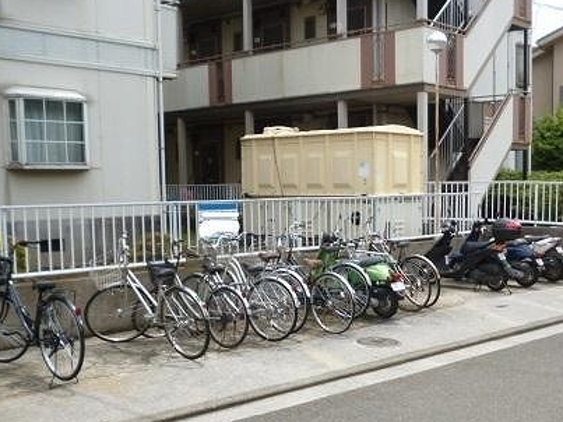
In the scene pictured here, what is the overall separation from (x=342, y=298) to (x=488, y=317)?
227 cm

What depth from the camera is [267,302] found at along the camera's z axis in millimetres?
8531

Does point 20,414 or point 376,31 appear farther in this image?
point 376,31

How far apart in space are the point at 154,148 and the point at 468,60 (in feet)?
24.6

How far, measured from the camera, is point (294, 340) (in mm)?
8782

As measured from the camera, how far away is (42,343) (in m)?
7.13

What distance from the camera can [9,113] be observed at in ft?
41.1

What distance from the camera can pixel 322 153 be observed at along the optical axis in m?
13.8

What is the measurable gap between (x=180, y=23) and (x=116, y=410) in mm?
18075

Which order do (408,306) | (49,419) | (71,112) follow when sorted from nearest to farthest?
(49,419) → (408,306) → (71,112)

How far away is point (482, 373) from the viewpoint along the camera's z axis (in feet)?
24.1

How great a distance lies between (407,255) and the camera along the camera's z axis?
12.2m

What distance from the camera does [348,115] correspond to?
1979 cm

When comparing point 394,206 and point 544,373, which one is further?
point 394,206

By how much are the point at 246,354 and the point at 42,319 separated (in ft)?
6.84

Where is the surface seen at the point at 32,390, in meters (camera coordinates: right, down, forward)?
(-2.15, 1.56, 6.85)

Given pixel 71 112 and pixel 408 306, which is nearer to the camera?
pixel 408 306

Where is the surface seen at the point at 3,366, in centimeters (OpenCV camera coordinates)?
(-269, 152, 772)

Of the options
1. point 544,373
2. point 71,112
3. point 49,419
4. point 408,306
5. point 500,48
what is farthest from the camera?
point 500,48

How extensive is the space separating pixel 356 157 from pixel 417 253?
1977 millimetres

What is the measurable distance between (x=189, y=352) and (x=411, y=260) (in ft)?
13.3

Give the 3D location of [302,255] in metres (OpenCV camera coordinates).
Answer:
(0.29, 0.61, 10.79)

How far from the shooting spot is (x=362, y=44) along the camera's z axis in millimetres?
17306
